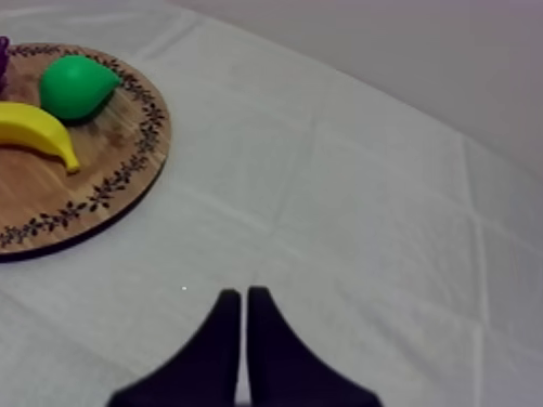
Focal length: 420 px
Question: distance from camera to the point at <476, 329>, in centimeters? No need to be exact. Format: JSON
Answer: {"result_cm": 34}

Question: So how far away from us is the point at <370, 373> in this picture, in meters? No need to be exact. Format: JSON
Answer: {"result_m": 0.28}

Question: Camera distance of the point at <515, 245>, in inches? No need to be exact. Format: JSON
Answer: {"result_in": 18}

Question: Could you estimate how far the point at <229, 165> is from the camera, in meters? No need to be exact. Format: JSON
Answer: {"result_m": 0.39}

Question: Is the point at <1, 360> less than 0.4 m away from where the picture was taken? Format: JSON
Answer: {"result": true}

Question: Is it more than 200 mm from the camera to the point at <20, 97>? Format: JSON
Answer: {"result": true}

